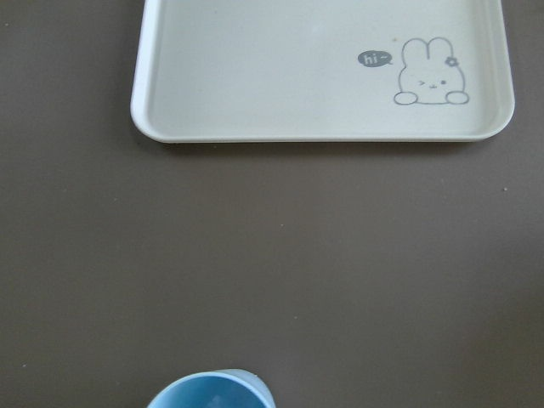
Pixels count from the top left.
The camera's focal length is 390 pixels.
From where the camera stands, is the spot at pixel (396, 373) or the spot at pixel (314, 124) closer? Tell me briefly.
=> The spot at pixel (396, 373), I think.
What's the z-distance of the spot at pixel (370, 184) from the camera? Answer in a sentence.
=> I'd say 30.9 centimeters.
Depth of the spot at pixel (11, 236) from the viewer? Tell me briefly.
=> 31.9 centimeters.
How far are the spot at pixel (370, 184) and the spot at pixel (396, 373) from each other? Tell me briefly.
=> About 13.8 centimeters apart.
Depth to the spot at pixel (162, 227), please. Tell me briefly.
=> About 31.2 centimeters.
